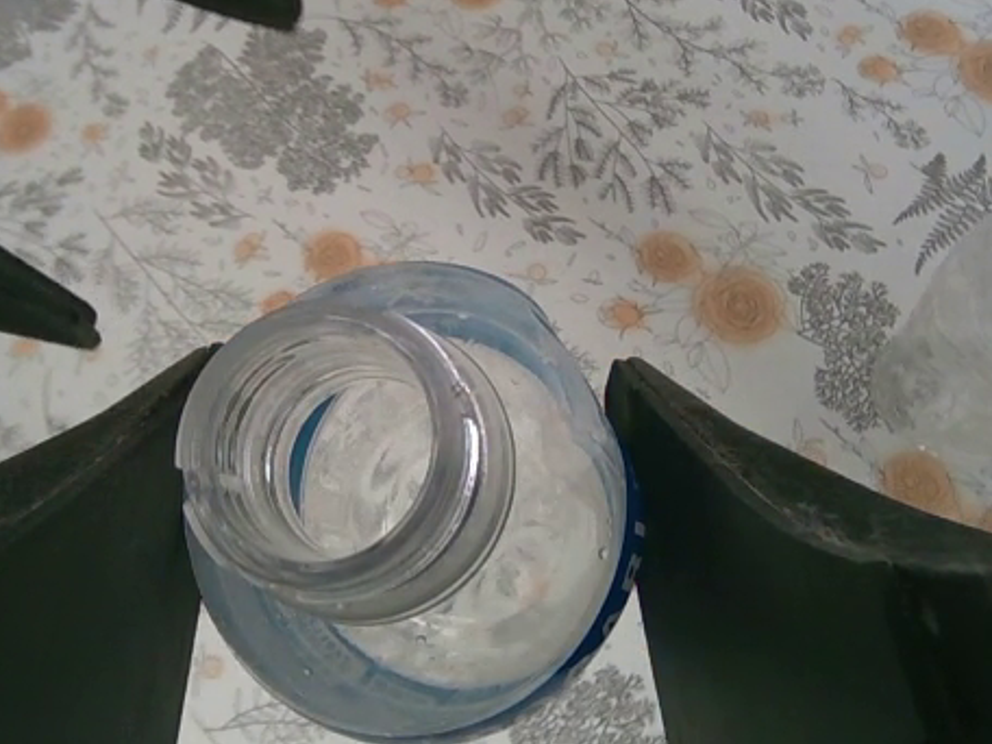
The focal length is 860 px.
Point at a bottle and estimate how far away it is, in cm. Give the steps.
Position in the image: (414, 521)
Endpoints: (288, 305), (519, 710)
Size in pixels = √((519 − 288)² + (710 − 305)²) = 466 px
Real size ≈ 5.9 cm
Distance from the camera = focal length × real size / size in pixels = 860 × 5.9 / 466 = 10.9 cm
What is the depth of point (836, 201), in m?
0.425
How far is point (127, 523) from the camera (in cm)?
9.5
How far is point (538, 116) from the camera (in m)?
0.482
